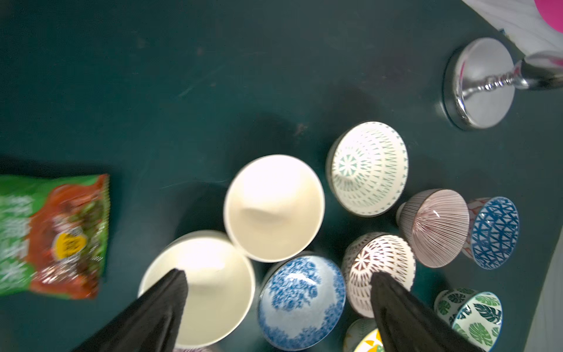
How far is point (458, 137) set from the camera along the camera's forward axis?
1.168 ft

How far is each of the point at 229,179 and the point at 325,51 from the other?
21.7 centimetres

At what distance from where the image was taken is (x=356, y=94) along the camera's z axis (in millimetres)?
300

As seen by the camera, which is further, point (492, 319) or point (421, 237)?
point (492, 319)

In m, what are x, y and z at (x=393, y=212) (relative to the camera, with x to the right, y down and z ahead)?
(0.197, 0.065, 0.337)

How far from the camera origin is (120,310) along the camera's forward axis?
24.8 cm

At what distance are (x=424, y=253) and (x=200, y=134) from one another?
0.360 meters

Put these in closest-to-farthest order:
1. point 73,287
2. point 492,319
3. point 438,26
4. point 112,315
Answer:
point 73,287, point 112,315, point 438,26, point 492,319

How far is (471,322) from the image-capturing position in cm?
37.1

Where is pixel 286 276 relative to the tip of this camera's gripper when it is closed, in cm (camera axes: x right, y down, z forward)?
(0.9, 8.1, 16.8)

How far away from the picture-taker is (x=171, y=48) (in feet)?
0.772

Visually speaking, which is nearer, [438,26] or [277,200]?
[277,200]

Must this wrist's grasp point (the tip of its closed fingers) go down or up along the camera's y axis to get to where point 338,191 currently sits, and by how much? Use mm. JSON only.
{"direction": "up", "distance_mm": 27}

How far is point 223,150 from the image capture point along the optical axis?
0.261 meters

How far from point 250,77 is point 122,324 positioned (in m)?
0.257

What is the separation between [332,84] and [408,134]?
0.509ft

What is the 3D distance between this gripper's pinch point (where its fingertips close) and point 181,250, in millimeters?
160

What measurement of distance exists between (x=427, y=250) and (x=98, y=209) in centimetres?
43.9

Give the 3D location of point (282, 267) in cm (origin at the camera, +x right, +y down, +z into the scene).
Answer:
(0.5, 11.4, 25.0)

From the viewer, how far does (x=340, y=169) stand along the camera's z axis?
0.275m

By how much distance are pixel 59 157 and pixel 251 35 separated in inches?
10.29

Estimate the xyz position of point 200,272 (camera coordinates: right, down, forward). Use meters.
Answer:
(-0.093, 0.111, 0.232)

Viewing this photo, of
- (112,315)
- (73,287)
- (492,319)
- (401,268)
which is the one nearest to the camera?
(73,287)

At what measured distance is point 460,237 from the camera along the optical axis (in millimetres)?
306

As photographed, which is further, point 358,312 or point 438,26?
point 438,26

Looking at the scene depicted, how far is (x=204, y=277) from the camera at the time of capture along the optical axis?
0.237 m

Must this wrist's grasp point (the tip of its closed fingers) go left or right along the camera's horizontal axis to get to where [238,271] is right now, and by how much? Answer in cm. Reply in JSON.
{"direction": "left", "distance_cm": 4.8}
